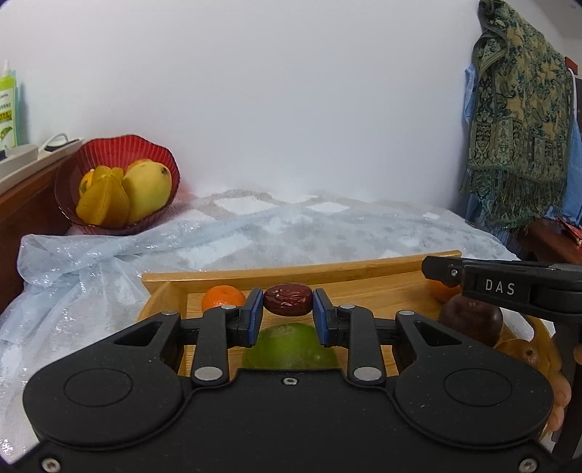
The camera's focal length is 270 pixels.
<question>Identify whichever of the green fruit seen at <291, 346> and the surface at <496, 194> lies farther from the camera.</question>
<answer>The surface at <496, 194>.</answer>
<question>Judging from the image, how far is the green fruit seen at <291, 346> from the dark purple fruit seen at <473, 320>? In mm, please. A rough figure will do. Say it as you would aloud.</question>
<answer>One hundred sixty millimetres.</answer>
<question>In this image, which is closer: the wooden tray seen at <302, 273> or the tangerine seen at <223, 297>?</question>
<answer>The tangerine.</answer>
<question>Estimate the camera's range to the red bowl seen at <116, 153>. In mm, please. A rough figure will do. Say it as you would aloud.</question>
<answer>Four hundred sixteen millimetres.</answer>
